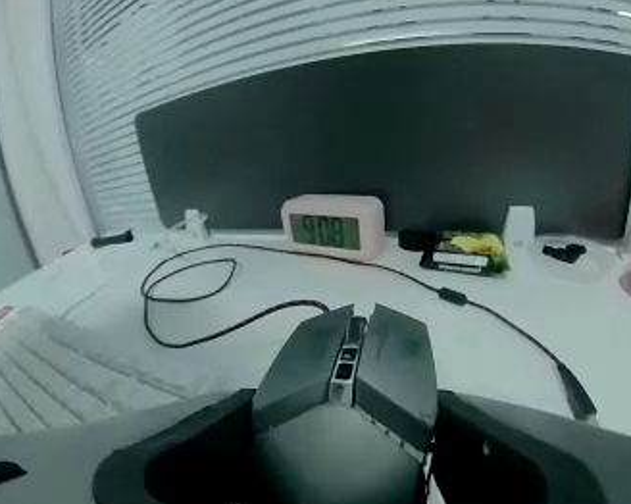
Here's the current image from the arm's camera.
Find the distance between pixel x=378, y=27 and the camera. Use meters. I'd say 0.35m.
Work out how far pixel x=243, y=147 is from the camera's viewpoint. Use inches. The depth is 17in.
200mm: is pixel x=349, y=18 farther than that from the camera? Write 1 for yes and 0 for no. 1
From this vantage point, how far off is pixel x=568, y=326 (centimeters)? About 20cm from the camera.
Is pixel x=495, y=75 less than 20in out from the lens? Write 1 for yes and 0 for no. 1
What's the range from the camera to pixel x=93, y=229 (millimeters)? Somewhere near 761mm.
